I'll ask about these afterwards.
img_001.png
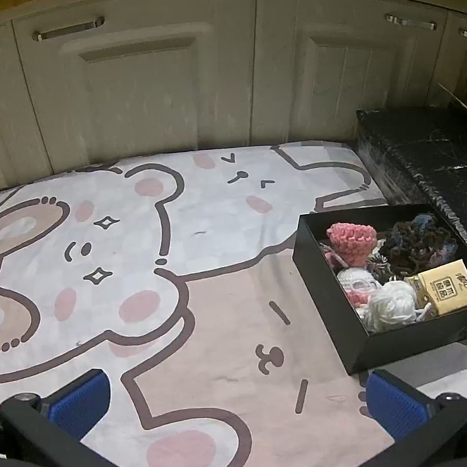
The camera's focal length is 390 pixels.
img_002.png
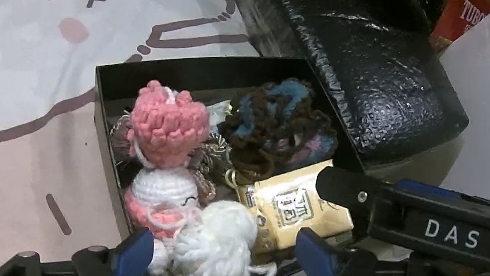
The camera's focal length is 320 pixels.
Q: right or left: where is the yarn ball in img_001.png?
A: Right.
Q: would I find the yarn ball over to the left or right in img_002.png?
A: Left.
